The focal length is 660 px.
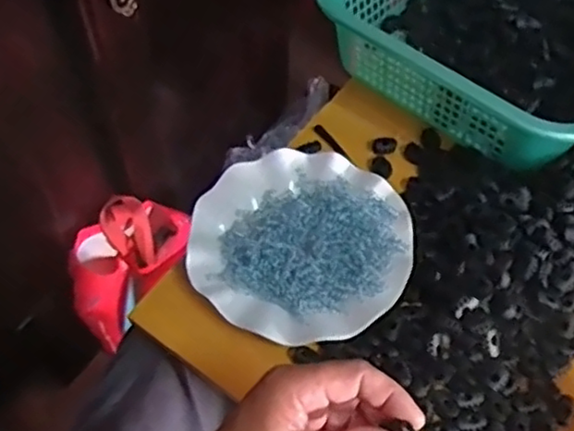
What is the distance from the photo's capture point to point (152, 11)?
770 mm

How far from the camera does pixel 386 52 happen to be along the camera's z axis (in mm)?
615

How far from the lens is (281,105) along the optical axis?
4.097 ft

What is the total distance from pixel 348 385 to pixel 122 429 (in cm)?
22.8

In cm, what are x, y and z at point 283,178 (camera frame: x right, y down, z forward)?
(-0.3, -3.3, 60.1)

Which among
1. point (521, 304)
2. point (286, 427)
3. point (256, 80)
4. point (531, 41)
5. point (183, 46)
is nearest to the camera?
point (286, 427)

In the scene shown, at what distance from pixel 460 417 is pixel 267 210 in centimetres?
23.0

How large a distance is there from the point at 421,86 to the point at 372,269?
0.609 ft

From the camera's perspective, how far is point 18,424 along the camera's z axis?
90.0 centimetres

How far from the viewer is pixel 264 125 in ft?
3.925

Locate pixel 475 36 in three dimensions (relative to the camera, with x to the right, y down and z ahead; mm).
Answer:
(196, -186, 699)

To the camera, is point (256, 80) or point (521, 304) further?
point (256, 80)

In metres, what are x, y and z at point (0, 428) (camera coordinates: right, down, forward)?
(-0.394, 0.293, 0.891)

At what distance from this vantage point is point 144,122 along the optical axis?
903mm

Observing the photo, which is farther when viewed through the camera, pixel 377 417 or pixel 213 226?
pixel 213 226

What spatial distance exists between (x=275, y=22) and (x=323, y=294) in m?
0.659

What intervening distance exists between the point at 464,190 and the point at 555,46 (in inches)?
8.09

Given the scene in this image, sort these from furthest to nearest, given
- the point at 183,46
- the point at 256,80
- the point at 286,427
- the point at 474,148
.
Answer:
the point at 256,80 > the point at 183,46 > the point at 474,148 > the point at 286,427

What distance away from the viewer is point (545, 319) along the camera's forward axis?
53.6 cm

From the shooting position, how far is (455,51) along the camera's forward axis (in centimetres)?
69.3

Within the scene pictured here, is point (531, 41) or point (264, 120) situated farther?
point (264, 120)

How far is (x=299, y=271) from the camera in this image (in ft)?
1.768

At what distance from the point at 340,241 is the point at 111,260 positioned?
522 millimetres
